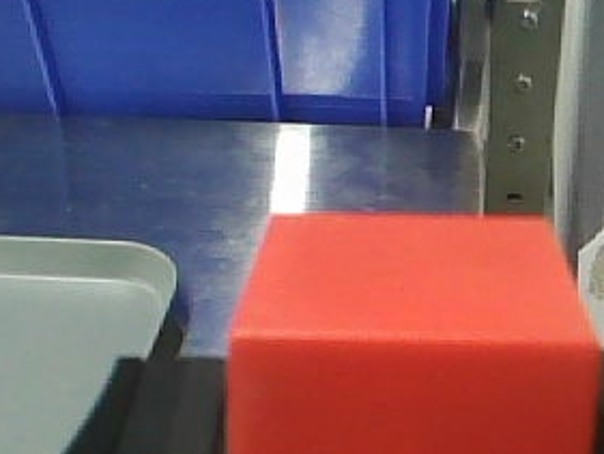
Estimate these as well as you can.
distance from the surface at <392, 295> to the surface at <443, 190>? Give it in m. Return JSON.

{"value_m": 0.452}

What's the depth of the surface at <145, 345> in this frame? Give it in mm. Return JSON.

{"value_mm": 464}

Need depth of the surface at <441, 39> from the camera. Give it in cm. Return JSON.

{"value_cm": 60.8}

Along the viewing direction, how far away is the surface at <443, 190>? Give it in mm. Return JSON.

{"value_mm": 553}

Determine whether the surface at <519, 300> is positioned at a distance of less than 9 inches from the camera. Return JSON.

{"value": true}

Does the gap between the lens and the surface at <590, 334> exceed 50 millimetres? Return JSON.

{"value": true}

